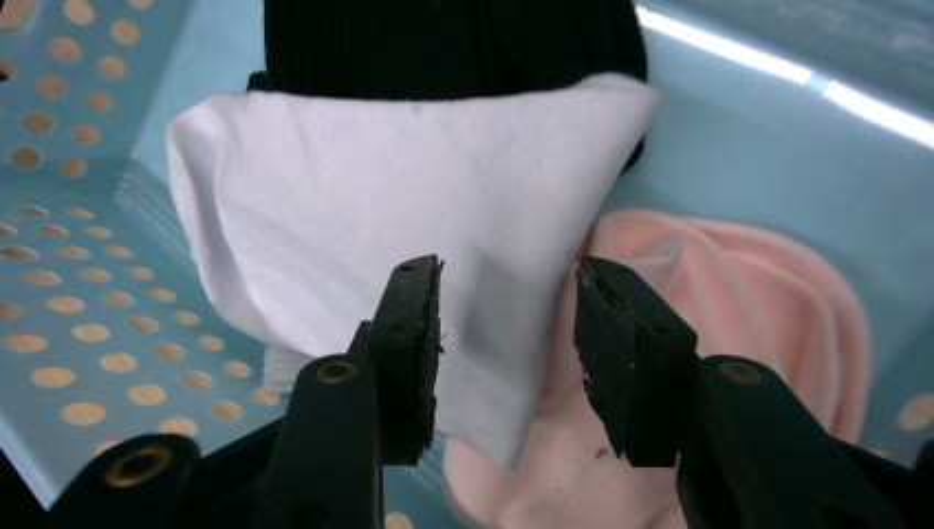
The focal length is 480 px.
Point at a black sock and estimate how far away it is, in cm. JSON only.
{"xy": [450, 45], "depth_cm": 13.8}
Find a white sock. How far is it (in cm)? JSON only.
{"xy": [386, 186], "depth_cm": 11.2}
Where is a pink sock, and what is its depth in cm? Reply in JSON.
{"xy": [730, 289], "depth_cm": 12.1}
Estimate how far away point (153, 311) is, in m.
0.17
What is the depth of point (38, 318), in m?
0.14
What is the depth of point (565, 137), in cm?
8.8
